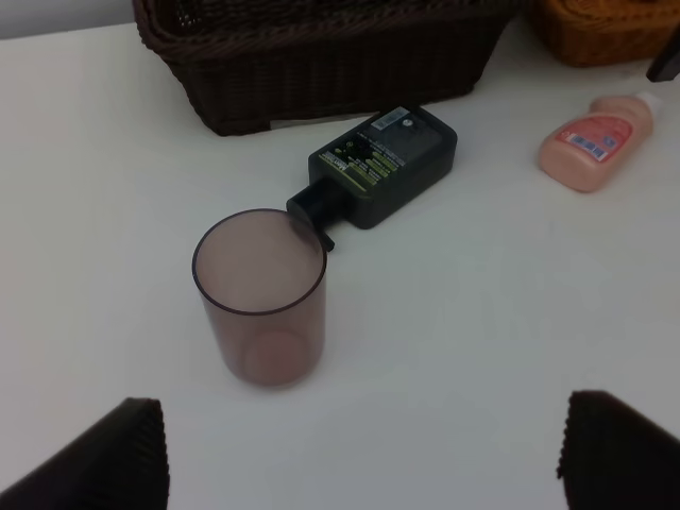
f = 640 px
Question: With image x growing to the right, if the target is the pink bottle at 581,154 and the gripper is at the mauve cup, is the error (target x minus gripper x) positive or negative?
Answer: positive

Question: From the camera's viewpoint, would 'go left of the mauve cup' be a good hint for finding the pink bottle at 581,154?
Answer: no

